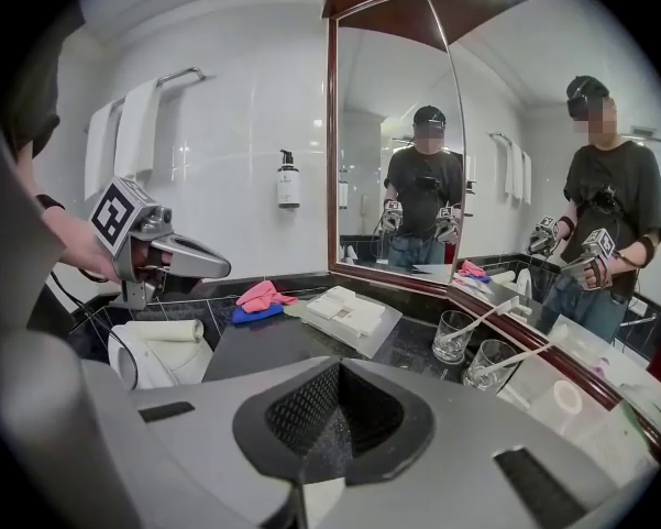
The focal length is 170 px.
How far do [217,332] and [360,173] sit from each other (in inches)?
31.21

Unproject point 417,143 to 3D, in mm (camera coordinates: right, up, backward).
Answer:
(214, 309, -337)

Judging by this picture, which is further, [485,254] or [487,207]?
[485,254]

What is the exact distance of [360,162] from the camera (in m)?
0.443

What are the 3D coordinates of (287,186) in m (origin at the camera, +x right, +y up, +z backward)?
(-0.119, 0.215, -0.429)

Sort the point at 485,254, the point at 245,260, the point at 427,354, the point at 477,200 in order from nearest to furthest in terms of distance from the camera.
the point at 427,354
the point at 245,260
the point at 477,200
the point at 485,254

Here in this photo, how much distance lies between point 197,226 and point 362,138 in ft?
1.923

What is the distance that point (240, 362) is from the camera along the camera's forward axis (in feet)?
1.041

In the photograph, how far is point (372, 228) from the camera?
0.471 m

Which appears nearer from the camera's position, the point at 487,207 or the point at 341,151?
the point at 341,151

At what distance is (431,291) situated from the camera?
392 millimetres

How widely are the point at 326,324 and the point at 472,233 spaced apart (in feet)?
2.953

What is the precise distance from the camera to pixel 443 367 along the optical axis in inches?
10.67

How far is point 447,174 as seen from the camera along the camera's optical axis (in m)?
0.312

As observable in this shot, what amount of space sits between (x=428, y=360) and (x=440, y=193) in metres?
0.391

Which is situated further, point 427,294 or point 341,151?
point 341,151

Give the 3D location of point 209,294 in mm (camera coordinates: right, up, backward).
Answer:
(-448, -105, -535)

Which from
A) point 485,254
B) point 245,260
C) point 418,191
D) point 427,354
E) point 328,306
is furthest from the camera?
point 485,254

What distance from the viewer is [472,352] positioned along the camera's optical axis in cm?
28.7

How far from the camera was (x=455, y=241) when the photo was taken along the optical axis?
338 millimetres

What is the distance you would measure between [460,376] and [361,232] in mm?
449

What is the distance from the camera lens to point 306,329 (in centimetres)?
43.8

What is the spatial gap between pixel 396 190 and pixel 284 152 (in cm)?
32.6
